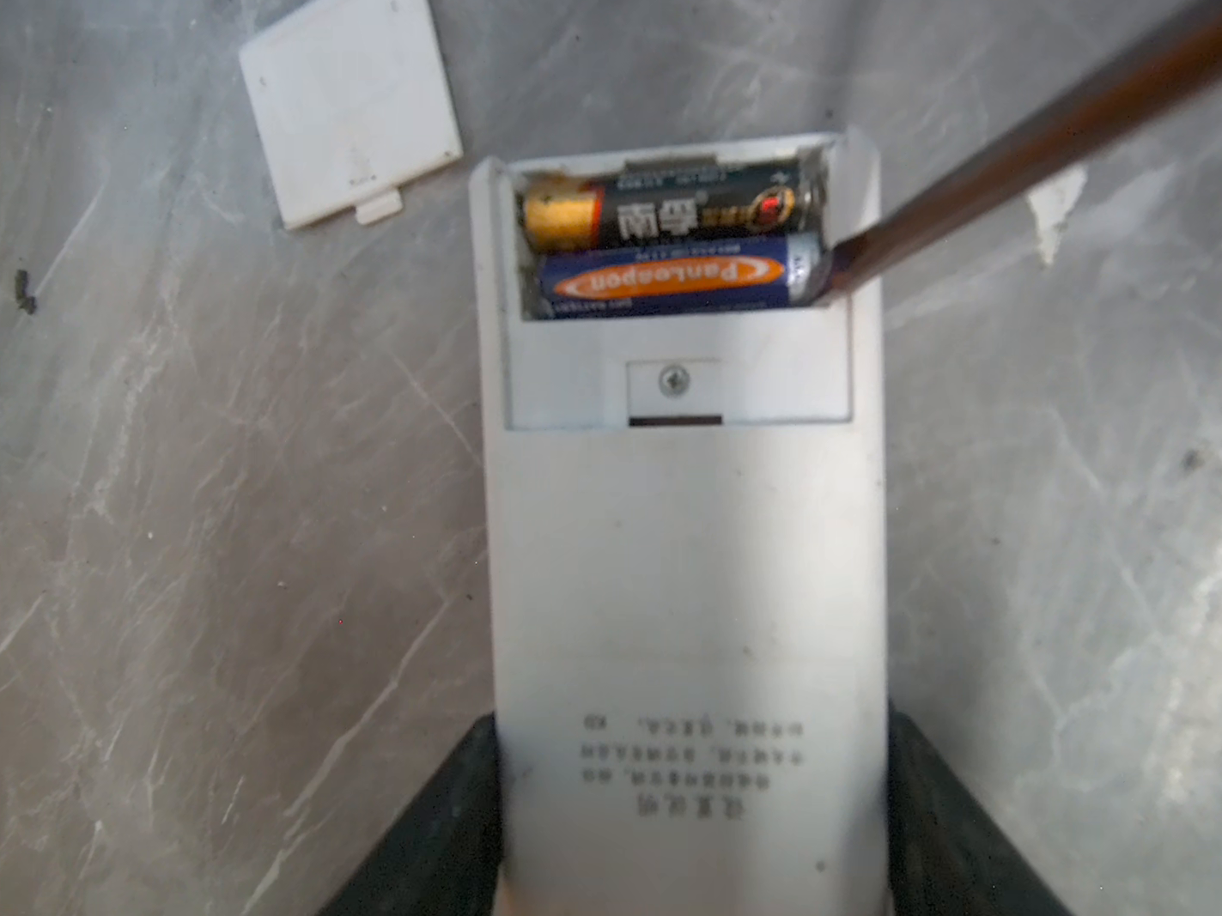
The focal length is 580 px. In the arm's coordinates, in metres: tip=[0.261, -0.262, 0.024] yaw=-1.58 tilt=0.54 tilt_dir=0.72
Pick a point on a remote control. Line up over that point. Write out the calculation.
Remote control: pixel (686, 583)
Going straight down, the gripper lands at: (689, 753)
Offset right in the image ≈ 0.004 m
Offset up in the image ≈ 0.031 m
Image right, in the arm's axes = (cos(yaw), sin(yaw)) = (cos(-1.58), sin(-1.58)) = (-0.009, -1.000)
Image up, in the arm's axes = (-sin(yaw), cos(yaw)) = (1.000, -0.009)
Move = offset right × image right + offset up × image up = 0.004 × (-0.009, -1.000) + 0.031 × (1.000, -0.009) = (0.031, -0.004) m
Target = tip + move = (0.261, -0.262) + (0.031, -0.004) = (0.292, -0.266) m
Distance to move = √(0.031² + (-0.004)²) = 0.031 m
Lined up to begin with (within 0.02 m)? 0.031 ≥ 0.02, so no
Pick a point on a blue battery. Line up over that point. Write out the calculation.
Blue battery: pixel (666, 278)
Going straight down, the gripper lands at: (689, 753)
Offset right in the image ≈ -0.001 m
Offset up in the image ≈ 0.071 m
Image right, in the arm's axes = (cos(yaw), sin(yaw)) = (cos(-1.58), sin(-1.58)) = (-0.009, -1.000)
Image up, in the arm's axes = (-sin(yaw), cos(yaw)) = (1.000, -0.009)
Move = offset right × image right + offset up × image up = -0.001 × (-0.009, -1.000) + 0.071 × (1.000, -0.009) = (0.071, 0.000) m
Target = tip + move = (0.261, -0.262) + (0.071, 0.000) = (0.332, -0.262) m
Distance to move = √(0.071² + 0.000²) = 0.071 m
Lined up to begin with (within 0.02 m)? 0.071 ≥ 0.02, so no
